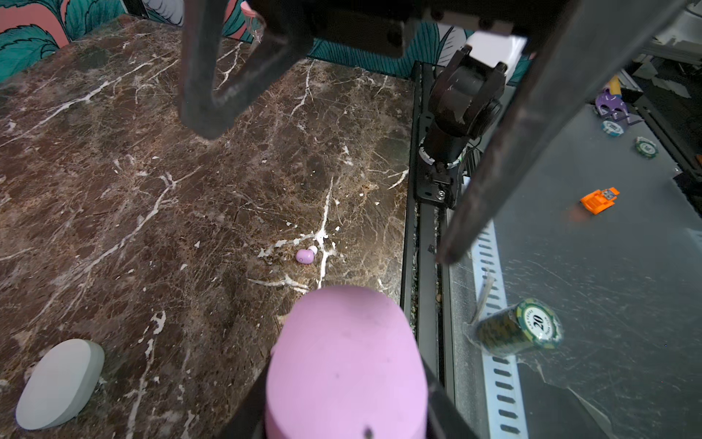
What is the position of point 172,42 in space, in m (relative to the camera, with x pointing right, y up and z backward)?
(-0.374, 0.345, -0.538)

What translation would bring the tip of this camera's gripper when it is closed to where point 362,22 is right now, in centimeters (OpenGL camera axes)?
(0.9, 12.7, -1.3)

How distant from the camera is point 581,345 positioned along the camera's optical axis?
28.3cm

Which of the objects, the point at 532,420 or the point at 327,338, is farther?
the point at 532,420

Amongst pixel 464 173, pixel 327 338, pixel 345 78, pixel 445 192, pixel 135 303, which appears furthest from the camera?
pixel 345 78

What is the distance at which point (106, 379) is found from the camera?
0.227 metres

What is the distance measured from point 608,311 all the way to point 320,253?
36.7 centimetres

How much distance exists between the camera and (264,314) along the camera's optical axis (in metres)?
0.269

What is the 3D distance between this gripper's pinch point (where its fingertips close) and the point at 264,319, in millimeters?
201

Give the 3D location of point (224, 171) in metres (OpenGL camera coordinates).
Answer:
(-0.177, 0.056, -0.368)

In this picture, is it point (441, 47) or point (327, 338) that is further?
point (441, 47)

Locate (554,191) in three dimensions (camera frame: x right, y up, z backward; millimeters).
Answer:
(351, 31, -409)

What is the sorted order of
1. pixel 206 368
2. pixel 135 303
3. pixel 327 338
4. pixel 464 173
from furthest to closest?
pixel 464 173, pixel 135 303, pixel 206 368, pixel 327 338

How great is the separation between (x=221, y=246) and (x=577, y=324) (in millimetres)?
439

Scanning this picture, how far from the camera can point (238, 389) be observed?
0.069 m

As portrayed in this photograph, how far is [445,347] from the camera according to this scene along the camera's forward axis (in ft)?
0.886

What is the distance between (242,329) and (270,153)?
24.5 centimetres

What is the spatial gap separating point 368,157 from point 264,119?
0.637 feet

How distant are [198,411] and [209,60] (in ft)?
0.882

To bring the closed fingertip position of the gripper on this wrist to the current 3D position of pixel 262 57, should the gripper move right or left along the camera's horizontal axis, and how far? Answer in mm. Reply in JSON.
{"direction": "left", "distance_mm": 37}

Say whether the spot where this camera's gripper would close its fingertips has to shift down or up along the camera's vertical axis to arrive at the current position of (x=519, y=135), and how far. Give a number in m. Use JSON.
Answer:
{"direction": "up", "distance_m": 0.065}

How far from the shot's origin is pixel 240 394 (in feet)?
0.227

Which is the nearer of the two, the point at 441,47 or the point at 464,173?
the point at 464,173

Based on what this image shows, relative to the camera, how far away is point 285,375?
64 millimetres

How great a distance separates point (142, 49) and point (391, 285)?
0.656 m

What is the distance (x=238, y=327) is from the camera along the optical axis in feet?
0.852

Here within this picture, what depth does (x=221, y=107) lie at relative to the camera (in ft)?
0.327
